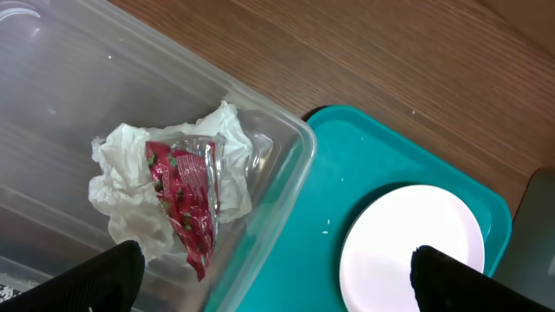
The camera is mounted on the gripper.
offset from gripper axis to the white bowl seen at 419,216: 17.0 cm to the right and 14.1 cm down
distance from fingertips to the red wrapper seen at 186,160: 16.4 cm
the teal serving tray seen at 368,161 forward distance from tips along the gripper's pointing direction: 22.3 cm
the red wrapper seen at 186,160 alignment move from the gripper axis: 7.7 cm to the left and 3.5 cm down
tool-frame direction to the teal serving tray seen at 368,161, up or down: down
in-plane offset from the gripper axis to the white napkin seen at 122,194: 13.7 cm to the left and 6.6 cm down
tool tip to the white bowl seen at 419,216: 29.9 cm
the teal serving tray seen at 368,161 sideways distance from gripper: 10.6 cm to the right
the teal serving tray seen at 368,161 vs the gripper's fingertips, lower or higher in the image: higher
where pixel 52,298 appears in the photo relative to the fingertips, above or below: below
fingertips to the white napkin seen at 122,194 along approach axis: 13.6 cm
